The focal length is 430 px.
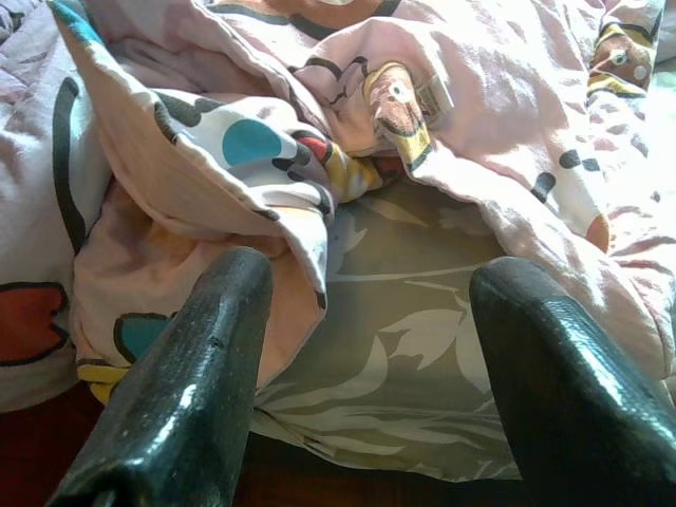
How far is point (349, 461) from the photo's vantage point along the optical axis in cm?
36.3

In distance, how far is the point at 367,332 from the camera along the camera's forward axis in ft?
0.838

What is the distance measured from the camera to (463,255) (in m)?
0.256

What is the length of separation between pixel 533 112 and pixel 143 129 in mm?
212

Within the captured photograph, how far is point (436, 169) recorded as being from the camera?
219mm

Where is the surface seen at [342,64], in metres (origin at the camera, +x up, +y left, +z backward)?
(0.115, -0.004, -0.257)

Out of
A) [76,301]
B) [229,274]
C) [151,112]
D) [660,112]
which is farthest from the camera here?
[660,112]

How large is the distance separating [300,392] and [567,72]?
299mm

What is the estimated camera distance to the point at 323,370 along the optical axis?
26.3cm

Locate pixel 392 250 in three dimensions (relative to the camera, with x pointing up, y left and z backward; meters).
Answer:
(0.001, -0.034, -0.262)

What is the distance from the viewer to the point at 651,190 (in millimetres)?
256

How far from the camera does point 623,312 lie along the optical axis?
0.700 ft

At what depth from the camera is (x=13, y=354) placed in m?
0.248

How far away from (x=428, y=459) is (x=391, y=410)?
8.8cm

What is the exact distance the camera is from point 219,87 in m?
0.238

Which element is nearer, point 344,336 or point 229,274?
point 229,274

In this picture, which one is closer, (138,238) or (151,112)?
(151,112)

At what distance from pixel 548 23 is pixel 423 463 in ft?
1.173

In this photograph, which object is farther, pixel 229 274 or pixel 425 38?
pixel 425 38

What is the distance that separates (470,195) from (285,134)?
3.83 inches

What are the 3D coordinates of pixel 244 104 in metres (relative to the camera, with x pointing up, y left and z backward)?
(0.078, 0.048, -0.219)

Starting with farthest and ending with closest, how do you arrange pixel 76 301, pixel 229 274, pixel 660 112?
pixel 660 112 → pixel 76 301 → pixel 229 274

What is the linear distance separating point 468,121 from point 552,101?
0.187 ft
